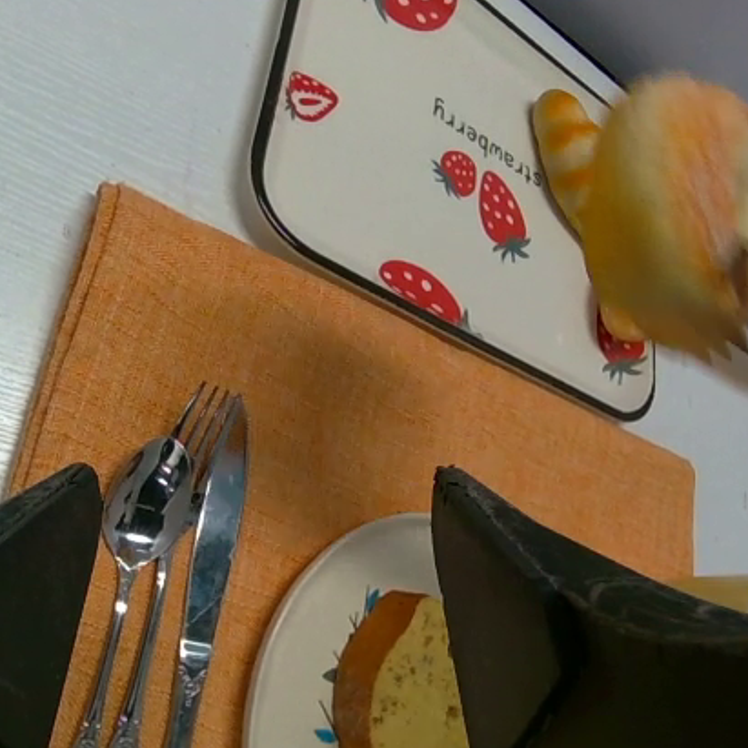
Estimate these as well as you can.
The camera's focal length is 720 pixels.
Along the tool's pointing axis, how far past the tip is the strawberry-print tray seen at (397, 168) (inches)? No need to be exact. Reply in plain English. 12 inches in the pointing direction.
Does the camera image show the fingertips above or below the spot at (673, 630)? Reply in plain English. The fingertips appear above the spot at (673, 630) in the camera image.
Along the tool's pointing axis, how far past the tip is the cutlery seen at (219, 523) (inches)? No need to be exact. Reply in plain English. 3 inches in the pointing direction.
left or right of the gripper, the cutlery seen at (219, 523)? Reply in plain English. Going by the photo, left.
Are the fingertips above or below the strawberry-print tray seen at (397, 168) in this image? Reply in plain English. The fingertips appear below the strawberry-print tray seen at (397, 168) in the image.
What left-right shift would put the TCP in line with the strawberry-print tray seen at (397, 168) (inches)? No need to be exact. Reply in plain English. 3 inches to the right, roughly.
